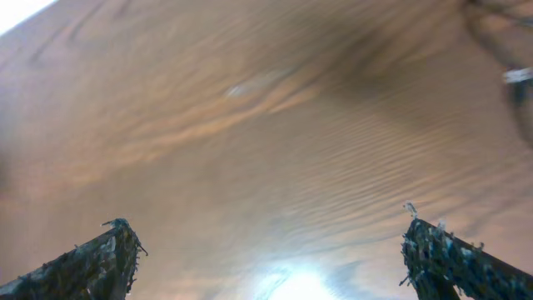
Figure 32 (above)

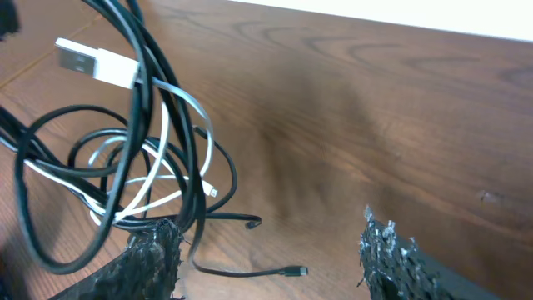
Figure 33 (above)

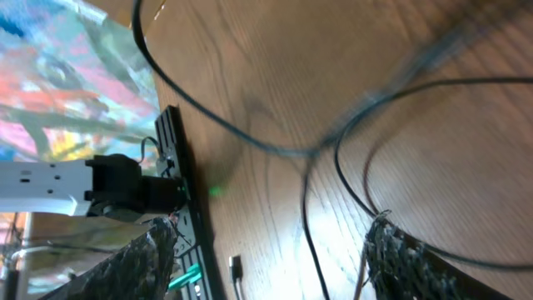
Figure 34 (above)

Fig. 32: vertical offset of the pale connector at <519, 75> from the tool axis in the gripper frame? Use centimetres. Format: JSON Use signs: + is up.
{"up_cm": 2.9}
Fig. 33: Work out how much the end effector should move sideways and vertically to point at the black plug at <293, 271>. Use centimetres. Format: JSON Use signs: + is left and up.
{"left_cm": -3.4, "up_cm": -19.1}
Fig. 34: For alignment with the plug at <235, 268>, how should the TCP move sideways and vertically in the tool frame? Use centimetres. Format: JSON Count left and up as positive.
{"left_cm": 4.2, "up_cm": -24.9}
